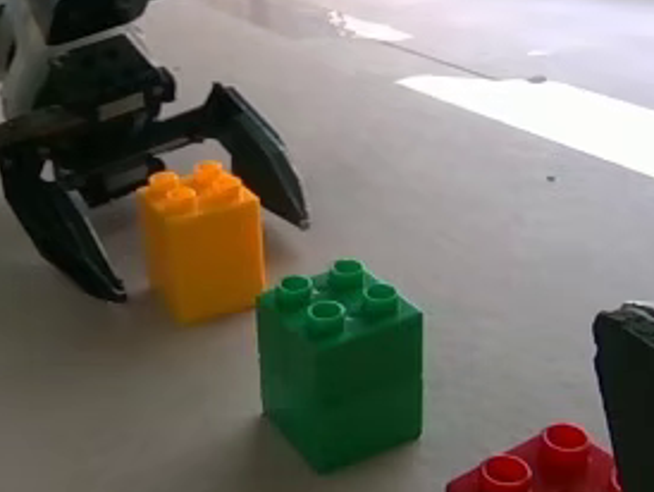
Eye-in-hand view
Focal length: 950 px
The point at <476, 10> and the point at <101, 235>: which of them is farther from the lens?
The point at <476, 10>
does the point at <216, 216> sit further than 14 cm away from the lens
Return a boolean.
True
Along the viewing direction, how far away is the point at <371, 371>?
24 cm
The point at <91, 294> or the point at <578, 101>: which one is farther away from the camera?
The point at <578, 101>
Please give distance of the point at <216, 216> from the point at <476, 10>.
39 cm
Distance of the point at <368, 87> from the lens?
51 cm
Can you measure the point at <101, 235> to the point at <91, 294>?
5 cm
